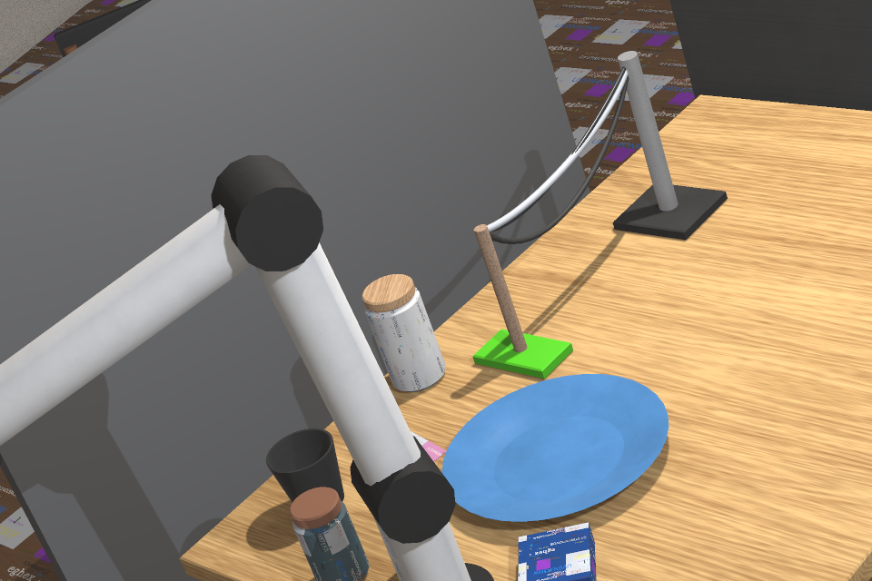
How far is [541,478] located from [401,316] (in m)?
0.301

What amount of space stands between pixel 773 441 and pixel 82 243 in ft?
3.047

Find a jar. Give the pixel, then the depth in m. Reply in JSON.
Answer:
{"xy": [403, 333], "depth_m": 2.298}

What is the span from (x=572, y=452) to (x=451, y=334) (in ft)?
1.174

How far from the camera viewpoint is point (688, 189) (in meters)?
2.545

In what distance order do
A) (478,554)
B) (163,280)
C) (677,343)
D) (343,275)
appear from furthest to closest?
1. (343,275)
2. (677,343)
3. (478,554)
4. (163,280)

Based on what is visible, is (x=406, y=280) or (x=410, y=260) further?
(x=410, y=260)

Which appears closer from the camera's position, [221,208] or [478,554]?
[221,208]

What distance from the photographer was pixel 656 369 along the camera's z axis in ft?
7.326

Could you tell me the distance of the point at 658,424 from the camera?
6.900 feet

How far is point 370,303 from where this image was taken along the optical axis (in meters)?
2.289

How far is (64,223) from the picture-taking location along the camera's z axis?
2.378 meters

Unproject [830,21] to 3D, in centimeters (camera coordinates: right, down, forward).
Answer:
(54.4, -37.1, 256.3)

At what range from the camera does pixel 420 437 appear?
226.0cm

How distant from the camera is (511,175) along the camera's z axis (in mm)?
2985

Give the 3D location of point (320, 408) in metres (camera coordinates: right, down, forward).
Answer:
(-0.172, 0.176, 2.755)

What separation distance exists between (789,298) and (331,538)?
65.8 centimetres

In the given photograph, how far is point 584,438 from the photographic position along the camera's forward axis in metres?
2.152
